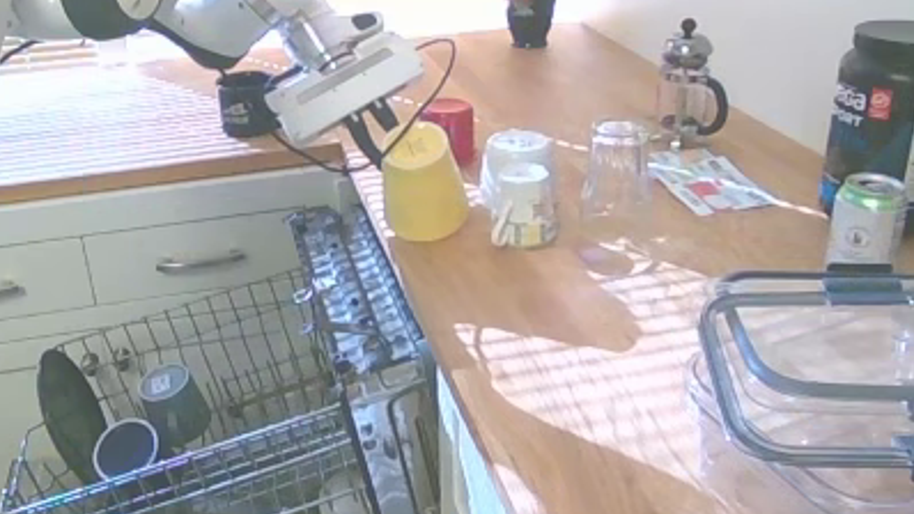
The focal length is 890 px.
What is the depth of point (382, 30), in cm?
116.0
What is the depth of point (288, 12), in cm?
108.4
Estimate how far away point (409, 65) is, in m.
1.157
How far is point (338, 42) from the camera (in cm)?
113.3
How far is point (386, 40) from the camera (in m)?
1.161
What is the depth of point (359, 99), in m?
1.137
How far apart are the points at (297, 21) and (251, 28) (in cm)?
7.6
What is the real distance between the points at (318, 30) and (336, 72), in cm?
5.7
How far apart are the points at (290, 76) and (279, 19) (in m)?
0.091
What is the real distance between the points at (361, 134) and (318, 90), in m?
0.079
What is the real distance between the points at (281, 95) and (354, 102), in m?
0.093
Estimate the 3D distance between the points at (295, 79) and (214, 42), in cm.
12.1
